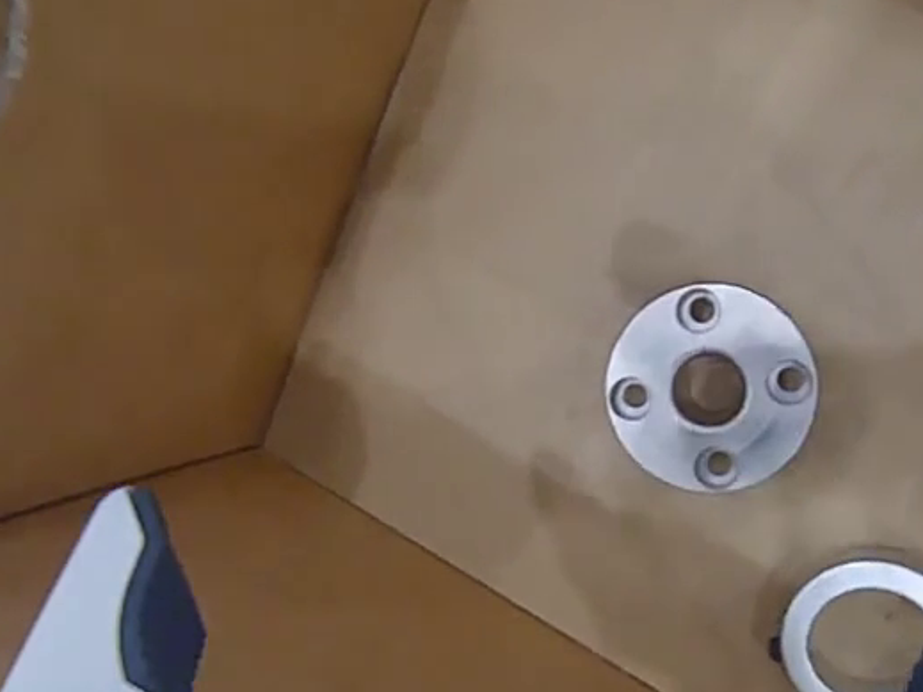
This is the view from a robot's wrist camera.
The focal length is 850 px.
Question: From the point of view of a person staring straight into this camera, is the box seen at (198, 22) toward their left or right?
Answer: Right

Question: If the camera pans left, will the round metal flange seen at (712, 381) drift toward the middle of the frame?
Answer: No

